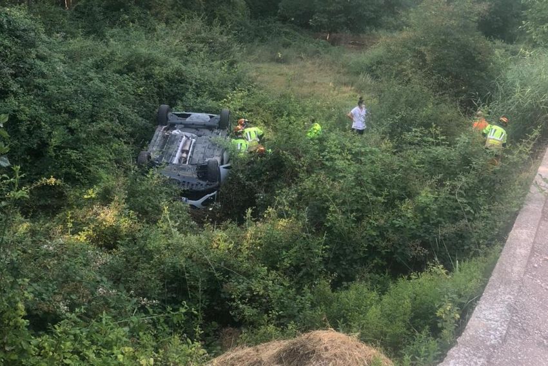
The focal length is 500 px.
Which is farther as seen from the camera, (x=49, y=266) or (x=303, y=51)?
(x=303, y=51)

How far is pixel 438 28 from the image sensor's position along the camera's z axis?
45.5ft

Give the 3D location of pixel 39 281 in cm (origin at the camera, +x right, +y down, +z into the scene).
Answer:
(-205, 86, 436)

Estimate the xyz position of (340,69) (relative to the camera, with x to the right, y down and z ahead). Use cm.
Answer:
(283, -487, 2131)

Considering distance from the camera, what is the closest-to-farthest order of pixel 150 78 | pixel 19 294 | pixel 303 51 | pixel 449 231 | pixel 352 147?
pixel 19 294, pixel 449 231, pixel 352 147, pixel 150 78, pixel 303 51

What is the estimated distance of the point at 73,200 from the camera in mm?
7238

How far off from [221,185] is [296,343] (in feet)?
15.7

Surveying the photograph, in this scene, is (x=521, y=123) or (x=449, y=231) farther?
(x=521, y=123)

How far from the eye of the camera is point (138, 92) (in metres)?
11.7

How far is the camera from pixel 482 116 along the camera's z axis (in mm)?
10609

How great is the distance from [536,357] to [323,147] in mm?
5241

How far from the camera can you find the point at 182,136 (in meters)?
9.45

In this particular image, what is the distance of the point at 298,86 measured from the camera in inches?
689

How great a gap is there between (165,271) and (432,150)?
4451 mm

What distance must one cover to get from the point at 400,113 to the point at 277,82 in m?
7.80

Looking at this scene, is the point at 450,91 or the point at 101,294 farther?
the point at 450,91

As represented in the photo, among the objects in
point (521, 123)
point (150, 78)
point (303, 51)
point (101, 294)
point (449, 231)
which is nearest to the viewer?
point (101, 294)

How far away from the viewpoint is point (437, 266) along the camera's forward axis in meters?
5.29

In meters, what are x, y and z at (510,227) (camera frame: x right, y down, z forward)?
(2.68, 0.50, 5.65)

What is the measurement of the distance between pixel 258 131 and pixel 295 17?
24.3 metres

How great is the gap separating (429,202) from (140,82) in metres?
8.42

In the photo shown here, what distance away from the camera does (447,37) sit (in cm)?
1378

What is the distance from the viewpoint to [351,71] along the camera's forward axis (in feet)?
67.4
